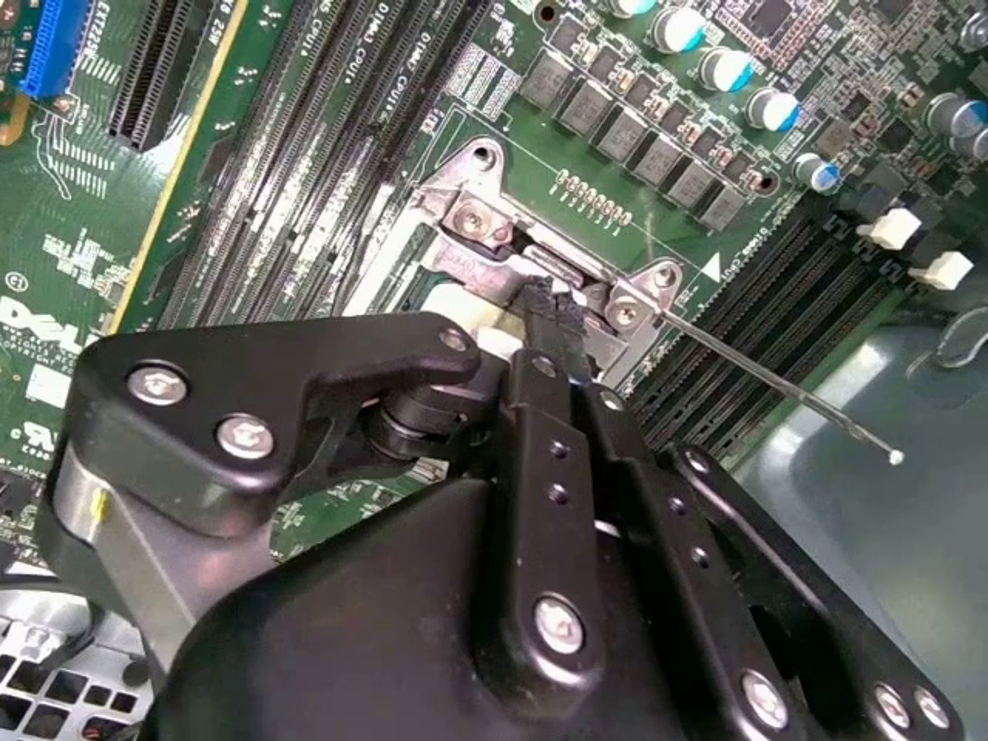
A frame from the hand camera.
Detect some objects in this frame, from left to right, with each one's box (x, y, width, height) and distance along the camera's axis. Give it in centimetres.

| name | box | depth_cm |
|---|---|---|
| green motherboard | [0, 0, 988, 480] | 13.8 |
| blue connector | [17, 0, 73, 99] | 11.8 |
| black expansion slot | [108, 0, 107, 151] | 12.2 |
| black expansion slot | [159, 0, 174, 329] | 13.2 |
| black memory slot | [195, 2, 202, 322] | 13.7 |
| black expansion slot | [201, 3, 219, 321] | 13.1 |
| black memory slot | [252, 0, 237, 320] | 13.2 |
| black expansion slot | [290, 0, 202, 318] | 14.0 |
| thin metal rod | [621, 281, 284, 185] | 16.3 |
| black expansion slot | [630, 196, 267, 261] | 16.0 |
| silver cylindrical capacitor | [651, 8, 54, 46] | 12.3 |
| silver cylindrical capacitor | [699, 48, 54, 45] | 12.7 |
| silver cylindrical capacitor | [746, 86, 54, 47] | 13.2 |
| silver cylindrical capacitor | [793, 153, 50, 42] | 14.0 |
| white plastic connector | [857, 208, 65, 44] | 13.7 |
| white plastic connector | [909, 252, 65, 38] | 14.2 |
| silver cylindrical capacitor | [926, 93, 62, 46] | 13.7 |

